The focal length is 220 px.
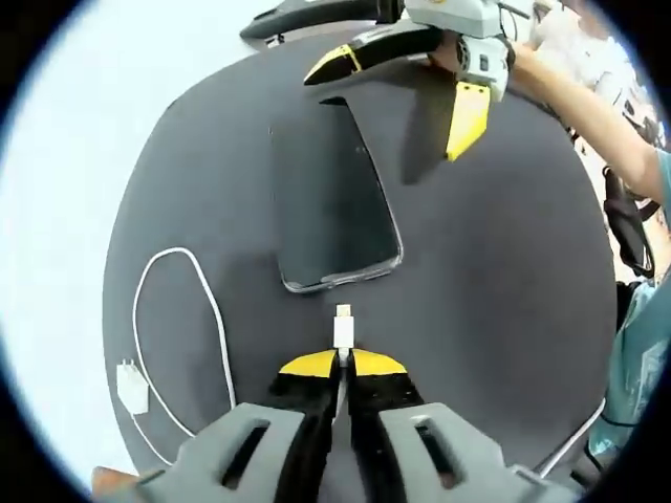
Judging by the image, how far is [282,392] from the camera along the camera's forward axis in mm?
67

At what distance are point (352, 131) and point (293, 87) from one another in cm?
12.8

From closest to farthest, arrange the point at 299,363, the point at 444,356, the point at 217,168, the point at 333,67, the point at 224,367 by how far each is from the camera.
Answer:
the point at 299,363, the point at 444,356, the point at 224,367, the point at 333,67, the point at 217,168

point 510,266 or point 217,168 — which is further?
point 217,168

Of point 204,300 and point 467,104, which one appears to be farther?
point 204,300

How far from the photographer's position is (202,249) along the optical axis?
0.17m

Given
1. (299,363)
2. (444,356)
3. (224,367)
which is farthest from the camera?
(224,367)

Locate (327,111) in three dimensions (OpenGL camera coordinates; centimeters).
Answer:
(-1.1, 13.1, -17.7)

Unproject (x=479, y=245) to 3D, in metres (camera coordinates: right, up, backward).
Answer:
(0.089, 0.004, -0.121)

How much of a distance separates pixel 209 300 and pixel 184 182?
149mm

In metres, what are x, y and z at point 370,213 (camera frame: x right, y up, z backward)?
(0.019, 0.024, -0.137)

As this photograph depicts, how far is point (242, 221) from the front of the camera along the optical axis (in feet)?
0.53

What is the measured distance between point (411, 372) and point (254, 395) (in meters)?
0.11

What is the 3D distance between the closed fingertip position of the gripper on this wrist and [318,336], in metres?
0.01

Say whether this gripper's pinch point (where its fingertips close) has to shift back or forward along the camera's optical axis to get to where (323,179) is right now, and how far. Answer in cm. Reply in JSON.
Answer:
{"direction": "forward", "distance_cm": 2.6}

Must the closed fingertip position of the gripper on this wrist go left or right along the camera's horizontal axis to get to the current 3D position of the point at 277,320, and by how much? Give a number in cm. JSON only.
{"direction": "left", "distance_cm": 3.8}

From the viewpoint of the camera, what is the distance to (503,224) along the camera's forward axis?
12.1 cm

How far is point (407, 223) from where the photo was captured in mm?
135

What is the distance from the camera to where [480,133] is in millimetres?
95

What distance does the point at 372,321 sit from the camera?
124mm

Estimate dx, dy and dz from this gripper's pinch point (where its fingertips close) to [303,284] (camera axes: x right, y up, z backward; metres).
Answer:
(-0.020, 0.031, -0.010)

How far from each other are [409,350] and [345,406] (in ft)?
0.17

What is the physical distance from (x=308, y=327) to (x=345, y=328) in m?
0.03

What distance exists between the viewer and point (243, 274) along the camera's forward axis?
15.0 cm

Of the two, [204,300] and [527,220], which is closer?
[527,220]

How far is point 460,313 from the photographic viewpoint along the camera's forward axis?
0.11 metres

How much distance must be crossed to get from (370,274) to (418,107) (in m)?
0.16
